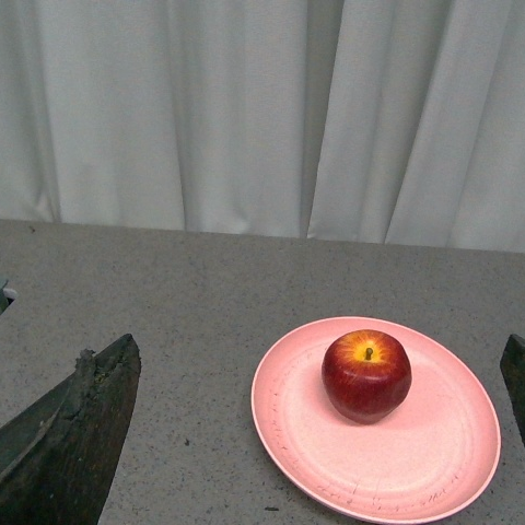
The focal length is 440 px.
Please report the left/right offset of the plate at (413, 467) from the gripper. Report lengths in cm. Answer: right 10.8
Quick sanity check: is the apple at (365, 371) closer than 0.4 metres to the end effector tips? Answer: yes
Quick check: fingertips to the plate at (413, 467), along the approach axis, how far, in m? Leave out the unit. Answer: 0.158
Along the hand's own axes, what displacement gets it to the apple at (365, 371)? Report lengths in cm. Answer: right 6.7; down 19.5; forward 20.0
